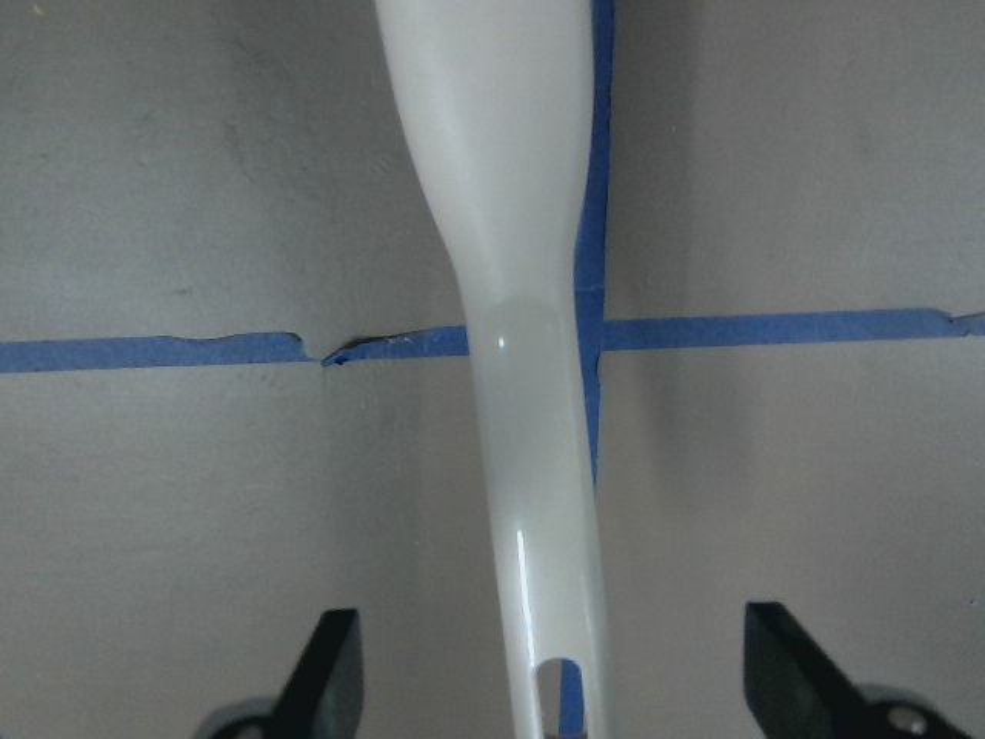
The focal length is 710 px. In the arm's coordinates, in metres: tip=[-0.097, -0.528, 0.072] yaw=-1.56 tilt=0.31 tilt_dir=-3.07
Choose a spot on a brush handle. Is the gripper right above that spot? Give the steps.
Brush handle: at (490, 76)
Going straight down, the gripper lands at: (547, 617)
Offset right in the image ≈ -0.010 m
Offset up in the image ≈ 0.115 m
Image right, in the arm's axes = (cos(yaw), sin(yaw)) = (cos(-1.56), sin(-1.56)) = (0.011, -1.000)
Image up, in the arm's axes = (-sin(yaw), cos(yaw)) = (1.000, 0.011)
Move = offset right × image right + offset up × image up = -0.010 × (0.011, -1.000) + 0.115 × (1.000, 0.011) = (0.115, 0.011) m
Target = tip + move = (-0.097, -0.528) + (0.115, 0.011) = (0.018, -0.517) m
Distance to move = √(0.115² + 0.011²) = 0.116 m
Lined up (within 0.02 m)? 0.116 ≥ 0.02, so no
